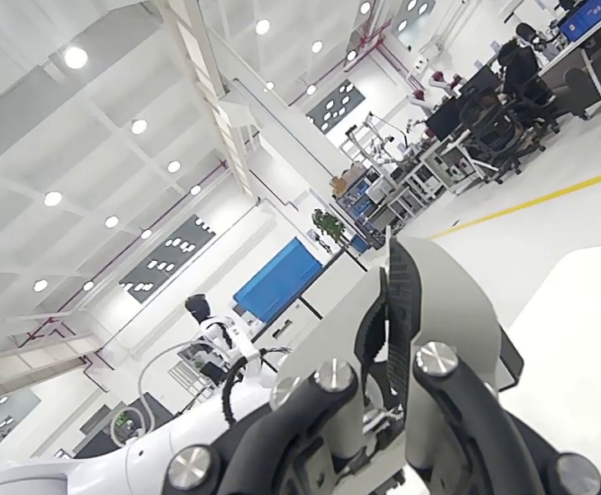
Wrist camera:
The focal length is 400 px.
sensor-to-spot at (264, 208) distance - 6.73 metres.
depth reading for the spot at (249, 238) - 6.70 metres.
the spot at (342, 36) camera depth - 6.31 metres.
the spot at (587, 30) camera distance - 2.47 metres.
the spot at (157, 191) camera depth - 6.44 metres.
estimated depth of the spot at (35, 202) - 4.66 metres.
